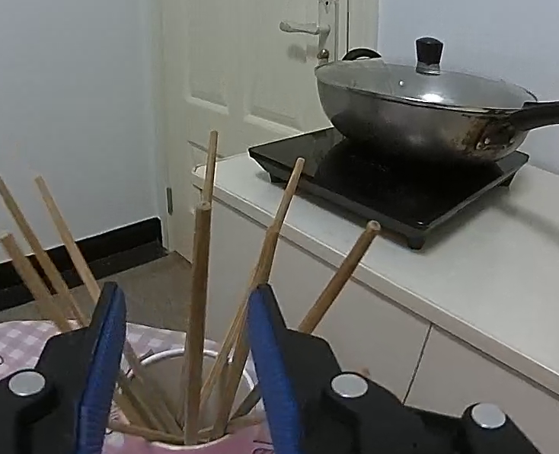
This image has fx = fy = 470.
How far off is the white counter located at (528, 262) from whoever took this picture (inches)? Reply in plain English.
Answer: I'd say 18.6 inches.
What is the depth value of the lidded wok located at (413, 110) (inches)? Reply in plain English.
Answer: The depth is 19.4 inches.
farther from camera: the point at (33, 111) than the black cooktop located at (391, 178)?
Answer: Yes
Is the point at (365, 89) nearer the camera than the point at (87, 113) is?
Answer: Yes
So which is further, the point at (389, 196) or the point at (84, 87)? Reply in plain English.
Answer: The point at (84, 87) lies farther out.
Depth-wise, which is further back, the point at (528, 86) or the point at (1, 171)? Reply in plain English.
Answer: The point at (1, 171) sits farther back.
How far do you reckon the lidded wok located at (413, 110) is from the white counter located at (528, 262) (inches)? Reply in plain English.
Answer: Roughly 8.4 inches in a straight line.
